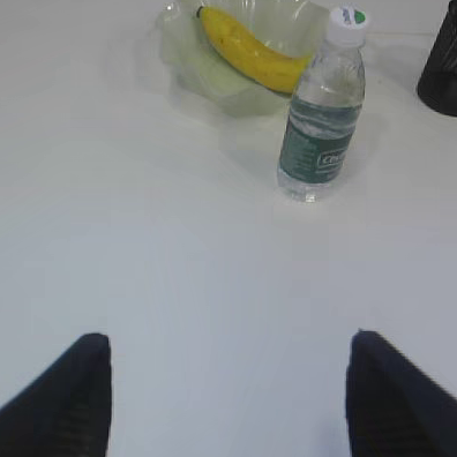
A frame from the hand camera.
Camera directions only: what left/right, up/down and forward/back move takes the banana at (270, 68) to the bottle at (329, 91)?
right 32 millimeters, down 64 millimeters, back 167 millimeters
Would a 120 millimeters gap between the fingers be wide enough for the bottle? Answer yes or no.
yes
